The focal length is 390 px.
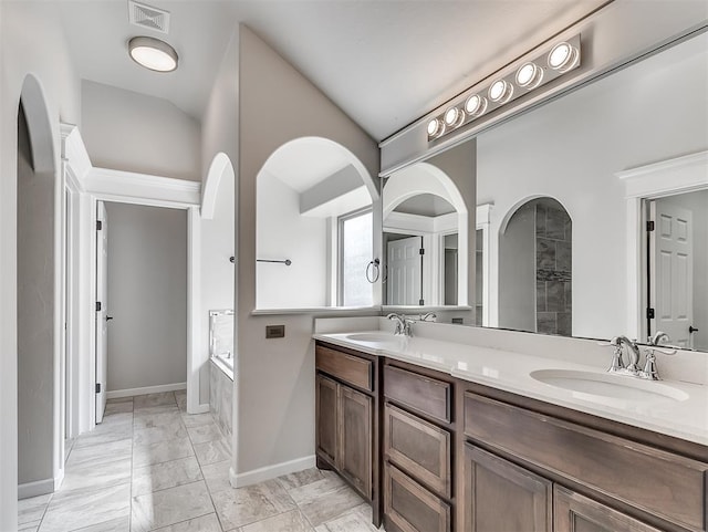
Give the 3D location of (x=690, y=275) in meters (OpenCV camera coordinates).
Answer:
(1.14, 0.03, 1.31)

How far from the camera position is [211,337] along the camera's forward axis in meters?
3.73

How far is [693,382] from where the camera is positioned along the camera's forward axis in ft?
4.15

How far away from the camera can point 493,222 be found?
205 centimetres

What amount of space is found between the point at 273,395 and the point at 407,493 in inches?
41.2

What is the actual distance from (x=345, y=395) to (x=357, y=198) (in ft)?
6.97

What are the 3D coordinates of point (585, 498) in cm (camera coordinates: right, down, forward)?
(63, 63, 105)

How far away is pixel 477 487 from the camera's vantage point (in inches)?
54.8

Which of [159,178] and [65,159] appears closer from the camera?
[65,159]

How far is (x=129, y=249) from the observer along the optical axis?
431 centimetres

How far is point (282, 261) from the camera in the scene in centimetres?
439

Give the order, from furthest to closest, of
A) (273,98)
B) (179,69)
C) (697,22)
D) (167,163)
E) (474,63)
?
1. (167,163)
2. (179,69)
3. (273,98)
4. (474,63)
5. (697,22)

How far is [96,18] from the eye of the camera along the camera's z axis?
8.41 ft

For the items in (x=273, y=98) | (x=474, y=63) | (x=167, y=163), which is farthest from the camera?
(x=167, y=163)

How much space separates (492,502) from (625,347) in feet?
2.39

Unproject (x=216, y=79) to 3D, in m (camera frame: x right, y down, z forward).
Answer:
(-1.11, -1.50, 3.11)

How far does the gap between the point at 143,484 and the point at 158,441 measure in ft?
2.24

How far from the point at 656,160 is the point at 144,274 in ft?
15.1

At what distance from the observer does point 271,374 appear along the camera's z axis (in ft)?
8.00

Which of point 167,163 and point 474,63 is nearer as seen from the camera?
point 474,63

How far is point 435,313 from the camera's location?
243 centimetres

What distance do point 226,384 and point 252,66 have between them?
231cm

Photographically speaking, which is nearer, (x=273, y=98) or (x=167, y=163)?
(x=273, y=98)
